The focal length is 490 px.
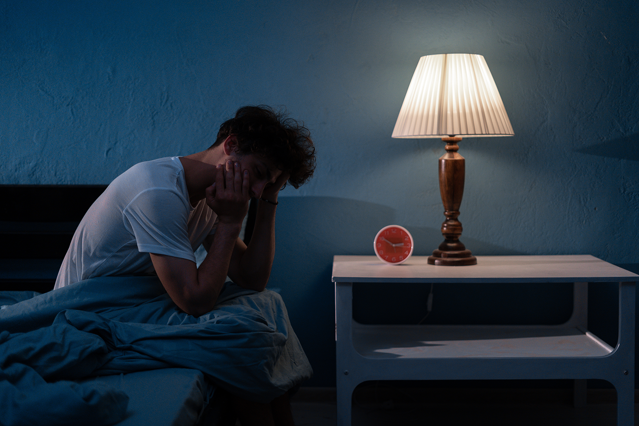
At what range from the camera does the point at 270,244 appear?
4.91 feet

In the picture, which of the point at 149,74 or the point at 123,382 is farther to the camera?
the point at 149,74

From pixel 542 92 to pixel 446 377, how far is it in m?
1.09

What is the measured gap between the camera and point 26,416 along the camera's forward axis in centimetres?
74

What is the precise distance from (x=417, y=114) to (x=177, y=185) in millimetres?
791

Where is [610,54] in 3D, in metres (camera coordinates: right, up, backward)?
(1.05, 0.57, -1.78)

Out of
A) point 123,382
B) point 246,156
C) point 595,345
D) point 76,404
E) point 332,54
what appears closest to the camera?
point 76,404

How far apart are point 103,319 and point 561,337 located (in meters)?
1.42

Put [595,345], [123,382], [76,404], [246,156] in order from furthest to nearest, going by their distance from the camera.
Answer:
[595,345]
[246,156]
[123,382]
[76,404]

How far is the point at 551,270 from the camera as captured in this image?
1.50 metres

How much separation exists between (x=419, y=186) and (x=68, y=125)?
53.3 inches

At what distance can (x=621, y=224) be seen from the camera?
1819 millimetres

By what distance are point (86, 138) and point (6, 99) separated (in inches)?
13.4

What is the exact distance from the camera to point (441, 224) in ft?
6.07

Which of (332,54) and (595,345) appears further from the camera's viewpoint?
(332,54)

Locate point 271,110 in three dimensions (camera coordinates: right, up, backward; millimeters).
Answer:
(-144, 305, -1473)

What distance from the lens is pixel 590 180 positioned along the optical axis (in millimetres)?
1816

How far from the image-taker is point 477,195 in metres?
1.85

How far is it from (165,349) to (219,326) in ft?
0.38

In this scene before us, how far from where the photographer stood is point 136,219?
114cm

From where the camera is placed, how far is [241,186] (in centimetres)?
124

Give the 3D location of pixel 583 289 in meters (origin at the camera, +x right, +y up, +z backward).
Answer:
(0.96, -0.28, -1.79)

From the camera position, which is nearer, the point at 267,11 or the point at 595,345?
the point at 595,345
